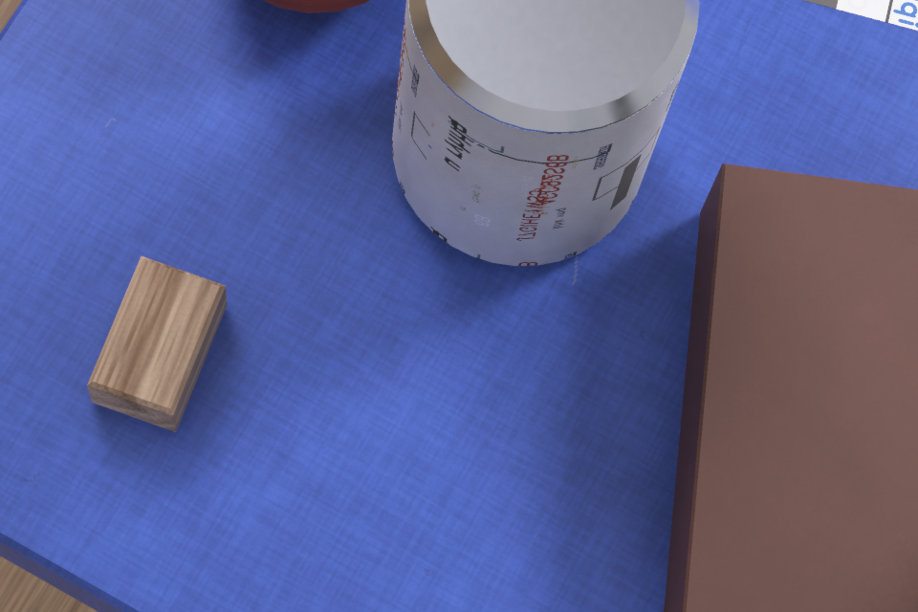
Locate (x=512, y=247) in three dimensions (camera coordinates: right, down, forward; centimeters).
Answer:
(1.5, -1.7, 68.7)

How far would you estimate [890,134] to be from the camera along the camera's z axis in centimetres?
72.8

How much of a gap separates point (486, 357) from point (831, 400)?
0.333ft

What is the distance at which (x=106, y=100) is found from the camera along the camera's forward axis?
28.13 inches

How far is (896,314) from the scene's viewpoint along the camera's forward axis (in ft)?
2.186

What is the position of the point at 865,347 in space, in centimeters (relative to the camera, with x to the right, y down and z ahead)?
(11.0, 1.1, 66.3)

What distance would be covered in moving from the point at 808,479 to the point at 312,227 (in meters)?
0.162

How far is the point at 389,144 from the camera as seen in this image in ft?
2.349

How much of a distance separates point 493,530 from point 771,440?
0.084 m

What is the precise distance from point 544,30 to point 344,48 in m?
0.128

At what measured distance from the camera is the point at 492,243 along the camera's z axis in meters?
0.687

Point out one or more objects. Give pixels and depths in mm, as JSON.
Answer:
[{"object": "block", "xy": [158, 343], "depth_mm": 672}]

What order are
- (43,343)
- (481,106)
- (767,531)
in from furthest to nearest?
1. (43,343)
2. (767,531)
3. (481,106)

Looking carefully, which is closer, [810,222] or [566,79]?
[566,79]

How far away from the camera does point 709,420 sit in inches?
25.73

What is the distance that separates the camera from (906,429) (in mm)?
656

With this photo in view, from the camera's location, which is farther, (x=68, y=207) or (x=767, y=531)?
(x=68, y=207)

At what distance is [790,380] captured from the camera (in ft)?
2.160
